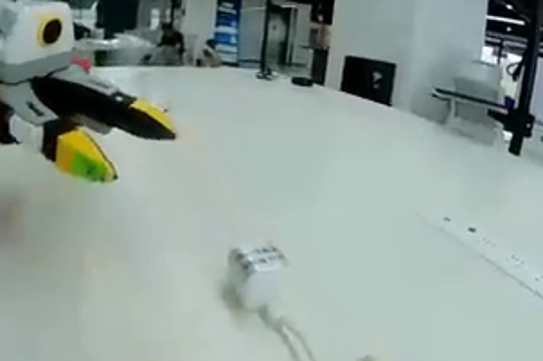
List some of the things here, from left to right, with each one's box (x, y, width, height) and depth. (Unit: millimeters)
1. white power adapter: [227, 244, 61, 69], 240 mm
2. gray office chair: [446, 61, 56, 84], 2228 mm

